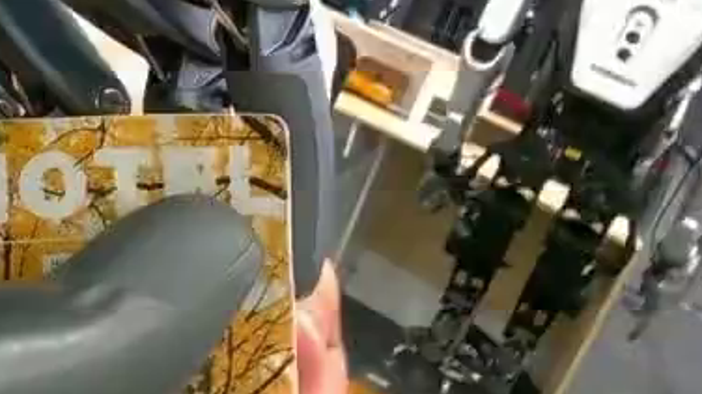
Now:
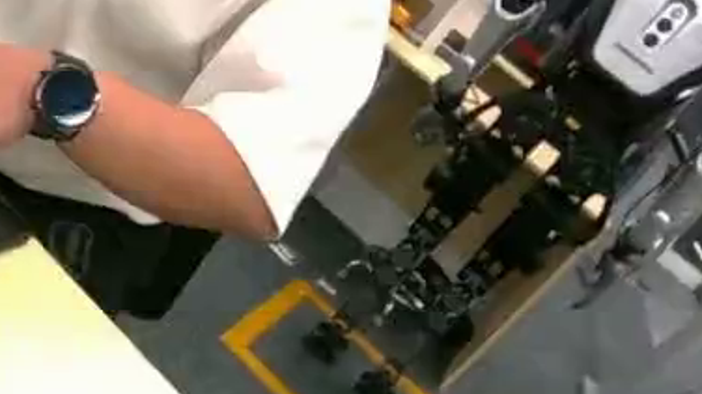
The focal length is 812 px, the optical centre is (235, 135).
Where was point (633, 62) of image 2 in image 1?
[614, 79]
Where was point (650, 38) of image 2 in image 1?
[623, 52]
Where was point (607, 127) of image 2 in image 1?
[608, 149]
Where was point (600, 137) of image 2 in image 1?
[603, 160]
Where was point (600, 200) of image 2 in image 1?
[623, 223]
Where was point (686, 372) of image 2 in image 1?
out of view
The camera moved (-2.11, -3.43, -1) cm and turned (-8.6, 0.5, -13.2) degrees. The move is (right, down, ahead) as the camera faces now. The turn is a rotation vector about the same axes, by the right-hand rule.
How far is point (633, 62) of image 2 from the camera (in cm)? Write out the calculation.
Match in image 1: (614, 79)
Lens distortion: small
Corrected for the turn = (614, 79) rotated by (8.6, -0.5, 13.2) degrees = (627, 45)
Shift in y = 45 - 62 = -17 px
Pixels from centre = 45 - 135 = -90 px
Depth = (focal length × move down - pixels from centre × move ahead) / shift = (812 × (-3.43) - (-90) × (-1)) / (-17) = (-2785.16 - 90) / (-17) = -2875.16 / (-17) = 169.1 cm
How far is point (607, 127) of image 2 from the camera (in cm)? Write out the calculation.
Match in image 1: (608, 149)
Lens distortion: small
Corrected for the turn = (608, 149) rotated by (8.6, -0.5, 13.2) degrees = (601, 112)
Shift in y = 112 - 127 = -15 px
Pixels from centre = 112 - 135 = -23 px
Depth = (focal length × move down - pixels from centre × move ahead) / shift = (812 × (-3.43) - (-23) × (-1)) / (-15) = (-2785.16 - 23) / (-15) = -2808.16 / (-15) = 187.2 cm
